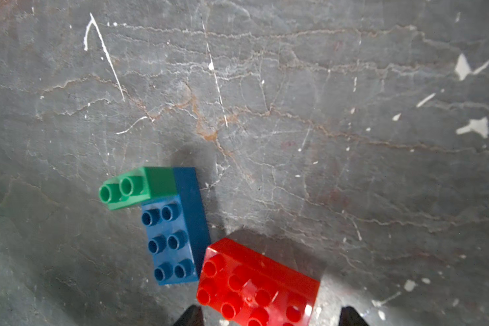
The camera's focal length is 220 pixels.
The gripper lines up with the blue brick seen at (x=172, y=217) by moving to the left.
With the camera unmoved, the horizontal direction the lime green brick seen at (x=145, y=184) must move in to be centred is right.
